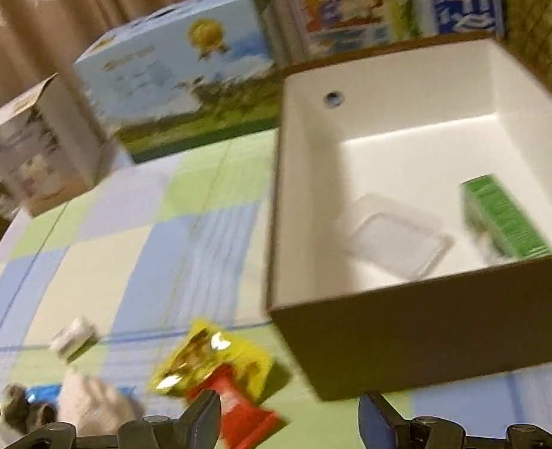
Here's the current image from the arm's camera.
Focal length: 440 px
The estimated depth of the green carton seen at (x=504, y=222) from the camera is 304 mm.
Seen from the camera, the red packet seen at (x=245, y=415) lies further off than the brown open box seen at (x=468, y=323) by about 61 mm.
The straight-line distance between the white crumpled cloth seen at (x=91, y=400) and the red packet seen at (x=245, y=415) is 126 mm.
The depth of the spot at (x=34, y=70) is 1541 mm.
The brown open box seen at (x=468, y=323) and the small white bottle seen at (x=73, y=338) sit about 381 mm from each other.
